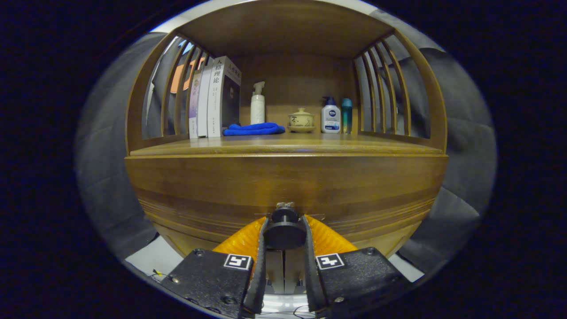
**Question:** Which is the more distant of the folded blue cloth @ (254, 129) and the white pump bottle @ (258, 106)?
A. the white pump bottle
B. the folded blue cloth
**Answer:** A. the white pump bottle

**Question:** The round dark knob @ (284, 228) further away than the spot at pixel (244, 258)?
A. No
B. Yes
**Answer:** B. Yes

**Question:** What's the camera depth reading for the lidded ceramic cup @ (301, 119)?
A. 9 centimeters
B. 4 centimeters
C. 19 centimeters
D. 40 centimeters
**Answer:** D. 40 centimeters

